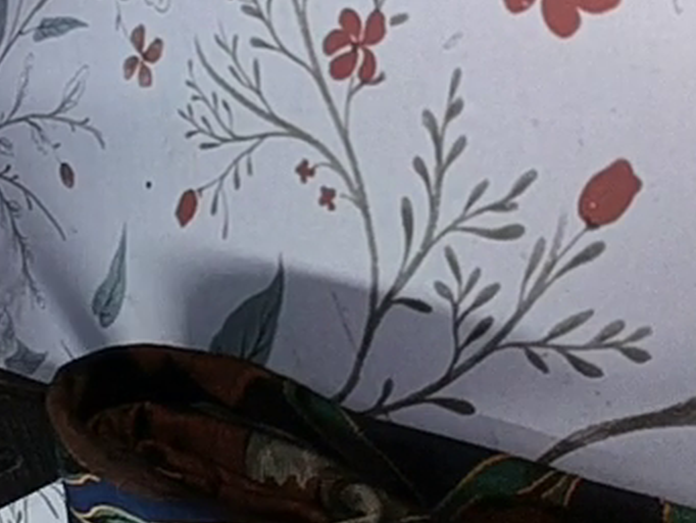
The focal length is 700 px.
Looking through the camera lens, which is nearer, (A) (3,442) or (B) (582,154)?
(B) (582,154)

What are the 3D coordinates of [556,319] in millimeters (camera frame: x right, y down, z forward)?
(28, 8, 91)

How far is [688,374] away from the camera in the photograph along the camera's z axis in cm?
8.0

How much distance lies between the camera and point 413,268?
0.104 metres

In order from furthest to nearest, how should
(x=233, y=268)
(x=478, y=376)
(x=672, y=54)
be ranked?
(x=233, y=268) > (x=478, y=376) > (x=672, y=54)

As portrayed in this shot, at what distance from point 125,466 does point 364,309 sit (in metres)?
0.045

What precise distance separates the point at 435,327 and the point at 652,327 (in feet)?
0.107

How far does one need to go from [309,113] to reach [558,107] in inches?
1.71

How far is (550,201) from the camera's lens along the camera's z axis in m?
0.090

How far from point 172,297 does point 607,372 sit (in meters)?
0.089

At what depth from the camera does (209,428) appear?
11.9cm

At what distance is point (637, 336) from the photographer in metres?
0.084

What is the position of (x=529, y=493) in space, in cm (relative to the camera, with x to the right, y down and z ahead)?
(2.6, 3.3, 9.3)

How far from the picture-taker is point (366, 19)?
0.105 metres

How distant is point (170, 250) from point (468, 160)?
0.070 meters

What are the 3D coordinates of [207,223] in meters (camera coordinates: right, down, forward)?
(-0.027, -0.007, 0.132)

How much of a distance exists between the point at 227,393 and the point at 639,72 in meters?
0.087

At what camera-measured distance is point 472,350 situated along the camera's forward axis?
0.099m

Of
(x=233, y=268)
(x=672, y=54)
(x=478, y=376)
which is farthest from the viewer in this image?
(x=233, y=268)

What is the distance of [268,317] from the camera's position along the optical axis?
124 millimetres

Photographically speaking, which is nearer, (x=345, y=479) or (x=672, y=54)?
(x=672, y=54)

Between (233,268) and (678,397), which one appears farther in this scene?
(233,268)

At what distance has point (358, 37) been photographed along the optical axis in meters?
0.106
